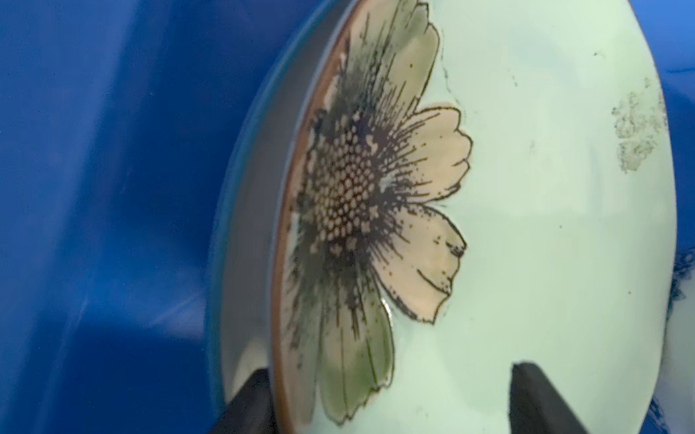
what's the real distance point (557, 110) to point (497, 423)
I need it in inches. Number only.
4.1
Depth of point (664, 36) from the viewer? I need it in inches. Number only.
7.5
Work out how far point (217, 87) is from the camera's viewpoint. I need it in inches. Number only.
5.6
